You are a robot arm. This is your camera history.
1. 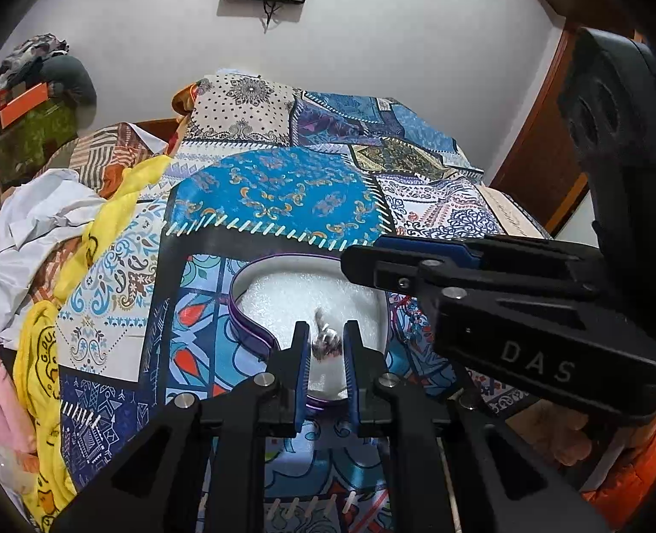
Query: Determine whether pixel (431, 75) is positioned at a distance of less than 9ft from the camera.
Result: yes
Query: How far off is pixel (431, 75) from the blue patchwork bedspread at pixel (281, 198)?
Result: Just about 5ft.
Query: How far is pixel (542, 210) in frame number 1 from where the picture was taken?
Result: Looks like 5ft.
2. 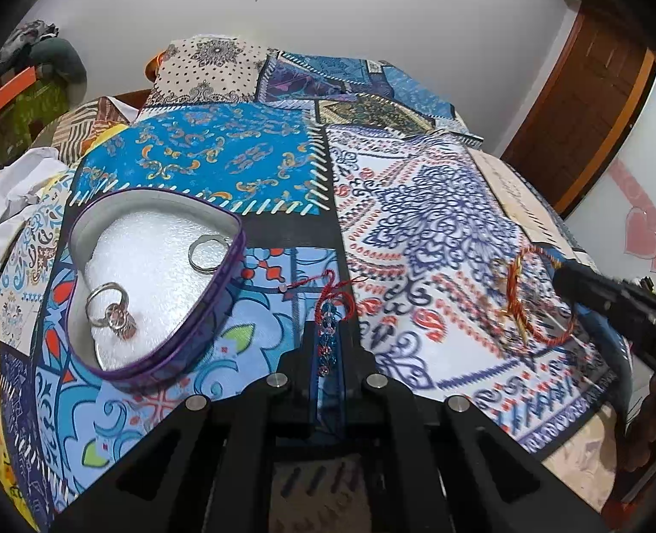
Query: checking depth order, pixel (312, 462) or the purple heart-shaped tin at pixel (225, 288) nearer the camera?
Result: Pixel (312, 462), I think.
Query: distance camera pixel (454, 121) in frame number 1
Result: Depth: 5ft.
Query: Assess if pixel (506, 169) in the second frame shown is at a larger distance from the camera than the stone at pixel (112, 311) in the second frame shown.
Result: yes
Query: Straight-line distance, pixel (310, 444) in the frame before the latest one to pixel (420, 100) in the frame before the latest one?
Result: That's roughly 6ft.
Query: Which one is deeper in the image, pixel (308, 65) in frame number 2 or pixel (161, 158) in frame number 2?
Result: It's pixel (308, 65) in frame number 2.
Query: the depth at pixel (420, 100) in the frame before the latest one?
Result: 4ft.
